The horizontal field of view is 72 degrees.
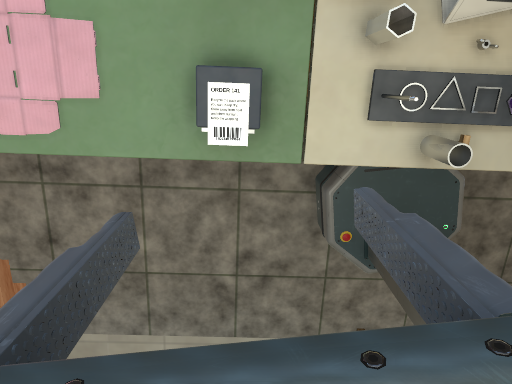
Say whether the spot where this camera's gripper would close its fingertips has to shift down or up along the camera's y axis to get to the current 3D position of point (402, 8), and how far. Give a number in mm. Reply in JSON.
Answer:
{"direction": "up", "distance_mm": 321}

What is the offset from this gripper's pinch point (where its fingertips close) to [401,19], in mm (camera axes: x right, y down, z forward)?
(265, -322, 415)

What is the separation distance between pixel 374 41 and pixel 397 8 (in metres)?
0.103

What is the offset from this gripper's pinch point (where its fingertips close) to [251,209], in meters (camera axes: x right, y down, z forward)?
(-0.015, 0.067, 1.452)

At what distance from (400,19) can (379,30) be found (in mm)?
55

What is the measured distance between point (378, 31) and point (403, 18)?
0.049 m

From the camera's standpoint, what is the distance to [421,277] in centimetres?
12.4

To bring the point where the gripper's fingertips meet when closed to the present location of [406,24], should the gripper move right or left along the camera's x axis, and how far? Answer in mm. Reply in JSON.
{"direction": "right", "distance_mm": 265}

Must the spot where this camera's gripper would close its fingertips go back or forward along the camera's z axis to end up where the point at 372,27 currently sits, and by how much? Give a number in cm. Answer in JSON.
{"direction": "forward", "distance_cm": 43.8}

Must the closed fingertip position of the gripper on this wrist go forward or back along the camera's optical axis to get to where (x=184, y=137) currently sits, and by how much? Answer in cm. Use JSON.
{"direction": "forward", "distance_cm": 52.9}

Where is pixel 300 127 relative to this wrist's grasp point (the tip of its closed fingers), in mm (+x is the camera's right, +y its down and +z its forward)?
(100, -151, 527)

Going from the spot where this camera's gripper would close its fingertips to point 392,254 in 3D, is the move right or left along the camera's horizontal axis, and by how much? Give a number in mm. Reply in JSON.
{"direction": "right", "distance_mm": 65}

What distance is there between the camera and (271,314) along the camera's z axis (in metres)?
1.836

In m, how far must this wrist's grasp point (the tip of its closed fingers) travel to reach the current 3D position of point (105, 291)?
0.083

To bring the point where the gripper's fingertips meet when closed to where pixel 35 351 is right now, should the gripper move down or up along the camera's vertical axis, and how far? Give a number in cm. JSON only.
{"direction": "down", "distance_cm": 3.4}

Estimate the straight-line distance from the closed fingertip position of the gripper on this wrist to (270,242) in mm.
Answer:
1524

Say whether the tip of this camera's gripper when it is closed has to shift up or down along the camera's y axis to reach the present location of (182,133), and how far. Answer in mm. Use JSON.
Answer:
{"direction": "up", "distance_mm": 138}

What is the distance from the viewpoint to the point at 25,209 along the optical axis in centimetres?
164.1

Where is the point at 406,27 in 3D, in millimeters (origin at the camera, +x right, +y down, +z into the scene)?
(258, -282, 601)

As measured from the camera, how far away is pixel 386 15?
581 millimetres
